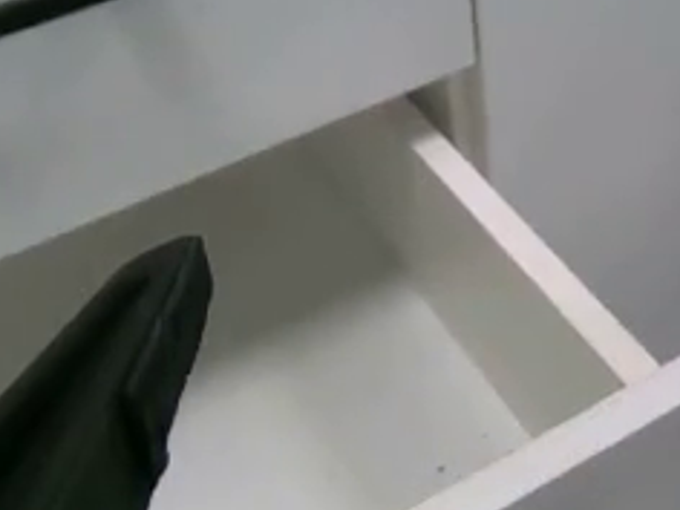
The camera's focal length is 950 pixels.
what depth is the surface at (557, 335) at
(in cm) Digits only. 42.4
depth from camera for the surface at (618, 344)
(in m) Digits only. 0.390
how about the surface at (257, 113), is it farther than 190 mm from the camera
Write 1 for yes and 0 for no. 1
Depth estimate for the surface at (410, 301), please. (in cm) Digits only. 59.7
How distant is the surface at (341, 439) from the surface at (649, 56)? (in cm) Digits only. 28.0
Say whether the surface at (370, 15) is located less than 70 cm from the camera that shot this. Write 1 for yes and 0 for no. 1
